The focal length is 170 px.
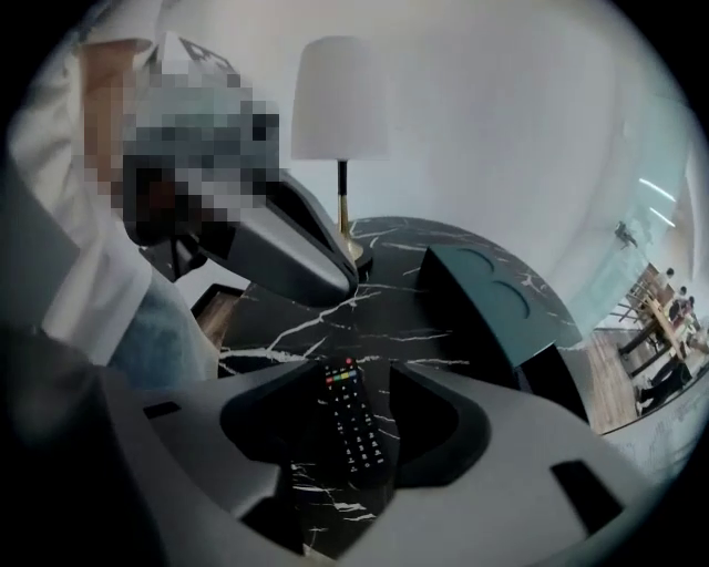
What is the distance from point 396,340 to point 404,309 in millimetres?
62

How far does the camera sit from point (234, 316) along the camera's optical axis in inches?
10.01

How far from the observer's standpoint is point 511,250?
1.839 ft

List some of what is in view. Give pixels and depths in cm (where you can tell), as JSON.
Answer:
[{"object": "black remote control", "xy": [357, 430]}, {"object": "dark container", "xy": [499, 306], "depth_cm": 19.4}]

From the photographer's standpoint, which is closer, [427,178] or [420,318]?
[420,318]

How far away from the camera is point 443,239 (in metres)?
0.458

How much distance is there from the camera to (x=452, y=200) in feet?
1.650

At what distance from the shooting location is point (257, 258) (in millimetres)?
76

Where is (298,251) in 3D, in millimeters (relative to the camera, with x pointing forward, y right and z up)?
(81, -29, 15)

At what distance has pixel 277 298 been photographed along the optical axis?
0.288 m

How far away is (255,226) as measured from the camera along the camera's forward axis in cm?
7.0

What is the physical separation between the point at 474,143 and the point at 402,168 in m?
0.253

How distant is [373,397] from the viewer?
0.177 metres

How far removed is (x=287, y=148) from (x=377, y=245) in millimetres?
481

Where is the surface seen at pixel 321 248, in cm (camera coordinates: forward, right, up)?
(9.7, -2.0, 2.0)

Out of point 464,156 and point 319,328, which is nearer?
point 319,328

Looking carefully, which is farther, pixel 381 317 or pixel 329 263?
pixel 381 317

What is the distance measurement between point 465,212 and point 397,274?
0.428 metres
